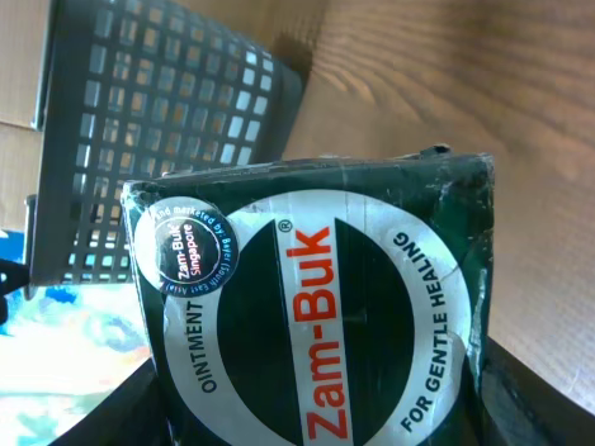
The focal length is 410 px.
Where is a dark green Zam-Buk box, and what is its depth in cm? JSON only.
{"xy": [313, 261], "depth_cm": 6.9}
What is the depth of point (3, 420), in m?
0.955
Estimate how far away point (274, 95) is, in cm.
51.3
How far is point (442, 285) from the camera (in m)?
0.070
